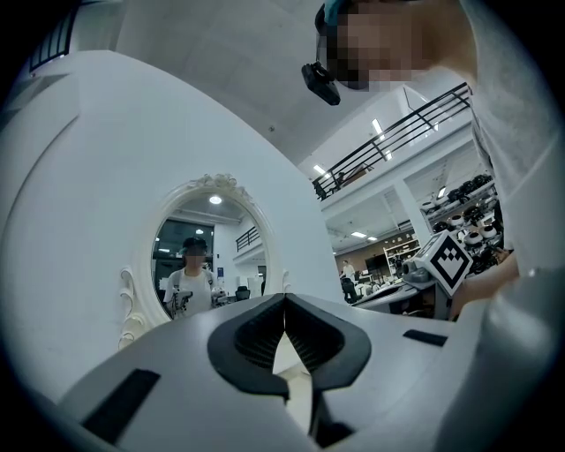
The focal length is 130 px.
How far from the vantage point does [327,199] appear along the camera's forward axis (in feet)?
10.928

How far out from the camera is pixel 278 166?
1015 mm

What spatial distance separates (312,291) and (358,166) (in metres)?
3.516

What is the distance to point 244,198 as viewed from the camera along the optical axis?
24.05 inches

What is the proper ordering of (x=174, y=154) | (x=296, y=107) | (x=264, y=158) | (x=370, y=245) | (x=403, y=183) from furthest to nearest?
(x=370, y=245) > (x=296, y=107) > (x=403, y=183) > (x=264, y=158) > (x=174, y=154)

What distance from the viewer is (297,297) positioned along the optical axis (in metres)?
0.099

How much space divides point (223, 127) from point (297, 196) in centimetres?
74.3

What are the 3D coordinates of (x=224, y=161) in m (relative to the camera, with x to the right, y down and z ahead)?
(-0.302, -0.352, 0.627)

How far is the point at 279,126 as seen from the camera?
3.644m

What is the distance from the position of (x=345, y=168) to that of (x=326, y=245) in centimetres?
319.0

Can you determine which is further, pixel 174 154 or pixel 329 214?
pixel 329 214

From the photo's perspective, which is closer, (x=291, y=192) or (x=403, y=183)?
(x=291, y=192)

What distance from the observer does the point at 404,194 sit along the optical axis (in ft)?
6.657

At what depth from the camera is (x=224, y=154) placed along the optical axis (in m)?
0.651

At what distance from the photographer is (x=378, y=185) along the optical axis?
7.950 ft

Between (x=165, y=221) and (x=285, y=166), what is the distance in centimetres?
99.8

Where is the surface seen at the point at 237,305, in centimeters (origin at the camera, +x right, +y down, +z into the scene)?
(-3.2, 5.6, 8.7)
